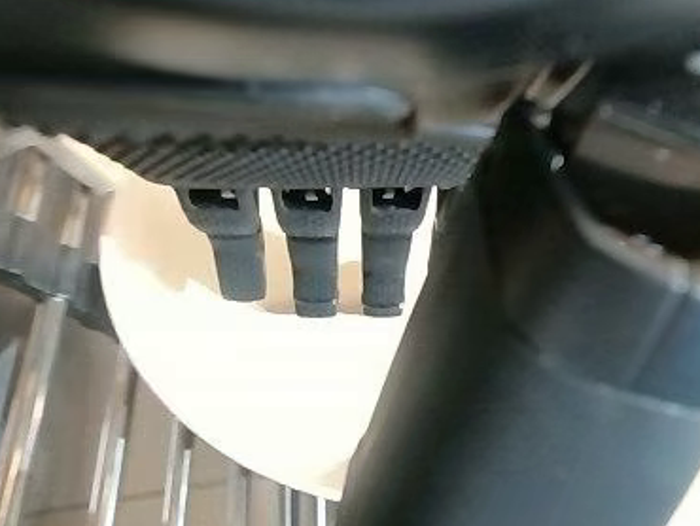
How far away from the viewer does pixel x=269, y=120 sit?
6.1 cm.
How far off is pixel x=426, y=175 from pixel x=95, y=142?
4.1 cm.
whats closer to the camera pixel x=358, y=46 or pixel x=95, y=142
Pixel x=358, y=46.
Using depth, how far is pixel x=269, y=120 from pixel x=245, y=267?
9.8 cm.
At what distance from the camera does pixel x=245, y=267 appear?
15.5 cm.
how far away is pixel x=426, y=175 from the camera in this shot
8.1 cm.
How far is pixel x=581, y=368 from where the picture was taken?
4.6 cm.
Looking at this photo, what's the depth of pixel x=682, y=464?
4.9 cm.
